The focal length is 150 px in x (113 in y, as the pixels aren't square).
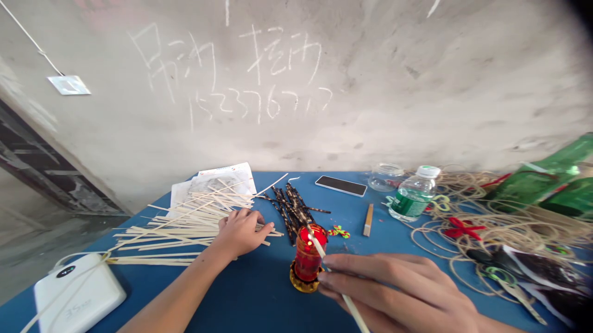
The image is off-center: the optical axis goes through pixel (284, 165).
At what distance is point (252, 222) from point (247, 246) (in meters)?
0.06

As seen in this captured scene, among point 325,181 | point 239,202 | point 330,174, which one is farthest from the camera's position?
point 330,174

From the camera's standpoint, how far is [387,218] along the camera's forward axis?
0.38 meters

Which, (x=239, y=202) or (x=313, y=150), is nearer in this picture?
(x=239, y=202)

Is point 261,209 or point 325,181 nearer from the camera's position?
point 261,209

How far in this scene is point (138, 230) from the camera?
13.63 inches

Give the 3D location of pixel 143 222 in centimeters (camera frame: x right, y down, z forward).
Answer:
(-36.7, 19.7, 37.8)

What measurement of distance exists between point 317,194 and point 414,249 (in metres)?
0.26

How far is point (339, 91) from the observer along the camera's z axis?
1.574 ft

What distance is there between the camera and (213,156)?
0.69m

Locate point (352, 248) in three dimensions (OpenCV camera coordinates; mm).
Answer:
(142, 227, 302)

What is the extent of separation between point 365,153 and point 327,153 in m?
0.16

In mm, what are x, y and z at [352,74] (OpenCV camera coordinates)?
(211, -378, 448)

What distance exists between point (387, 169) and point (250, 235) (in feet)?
1.46

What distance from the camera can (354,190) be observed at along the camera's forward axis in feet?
1.62

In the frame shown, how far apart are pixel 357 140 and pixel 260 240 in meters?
0.56

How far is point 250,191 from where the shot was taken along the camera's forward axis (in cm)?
50.9

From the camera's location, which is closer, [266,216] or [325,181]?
[266,216]

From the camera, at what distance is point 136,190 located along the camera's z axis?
886 millimetres

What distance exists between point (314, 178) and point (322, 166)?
0.12 m

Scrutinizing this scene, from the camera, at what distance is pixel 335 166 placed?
2.188 feet

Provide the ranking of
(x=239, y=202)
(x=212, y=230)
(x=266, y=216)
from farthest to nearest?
(x=239, y=202), (x=266, y=216), (x=212, y=230)

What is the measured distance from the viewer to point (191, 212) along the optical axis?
16.00 inches
